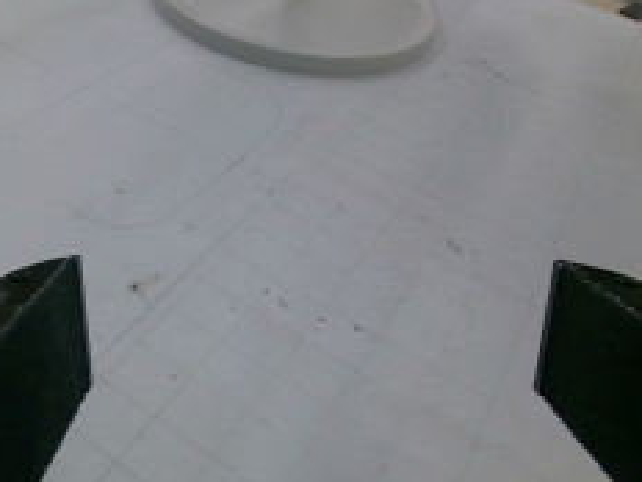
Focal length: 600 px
- Is the spot at (477, 203) more distant from the camera than 60 cm? Answer in JSON.
- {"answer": false}
- What is the depth value of the spot at (145, 1)? Measure in centimeters. A rough figure will do. Answer in JSON.
- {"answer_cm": 41}
- Give the depth of the spot at (81, 26) relative to the camera. Measure in centimeters. A rough figure will do. Answer in JSON.
- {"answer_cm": 37}
- nearer the camera? the spot at (361, 339) or the spot at (590, 42)
Answer in JSON.
- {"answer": "spot at (361, 339)"}
- Which of the spot at (125, 270) or the spot at (103, 117) is the shorter distance from the camera? Answer in JSON.
- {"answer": "spot at (125, 270)"}
- Say how far the spot at (125, 270) is from the spot at (145, 1). Measure in centimeters. A rough figure will do. Answer in JSON.
- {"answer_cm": 25}
